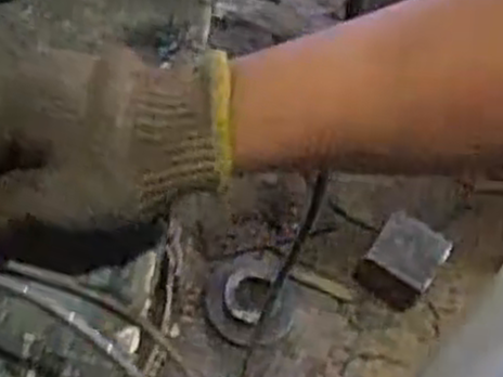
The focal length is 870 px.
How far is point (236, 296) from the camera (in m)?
1.330
